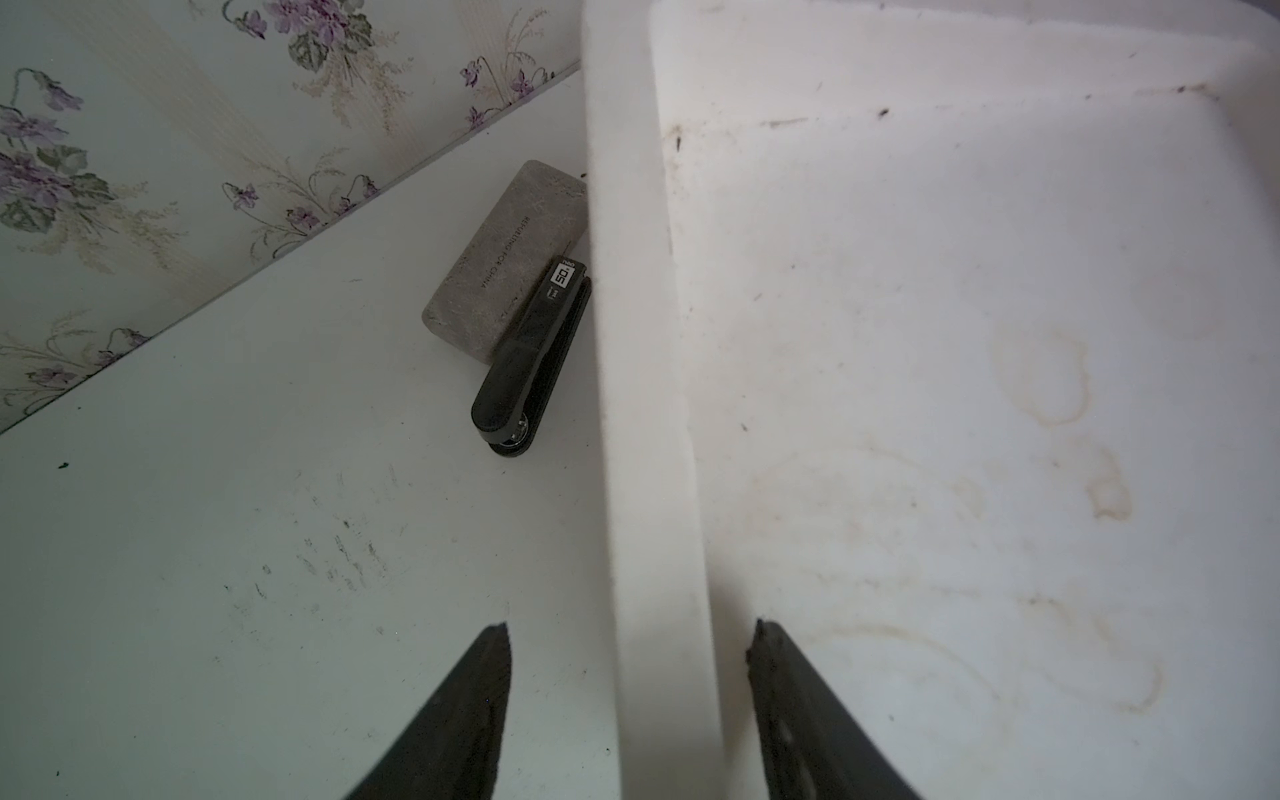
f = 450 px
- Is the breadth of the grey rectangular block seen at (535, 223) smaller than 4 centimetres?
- no
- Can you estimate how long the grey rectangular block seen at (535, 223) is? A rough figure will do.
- 16 centimetres end to end.
